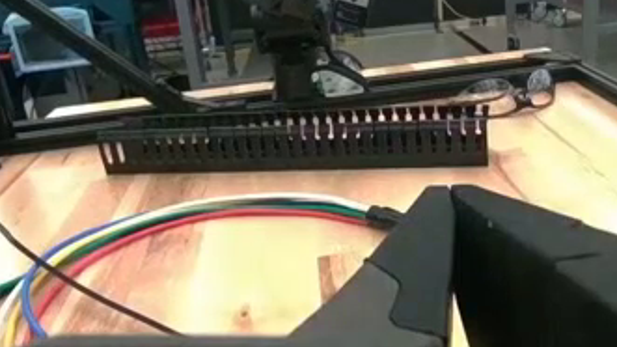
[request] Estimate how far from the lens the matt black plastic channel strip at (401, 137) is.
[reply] 59.0 cm
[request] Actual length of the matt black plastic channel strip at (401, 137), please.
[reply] 40.5 cm
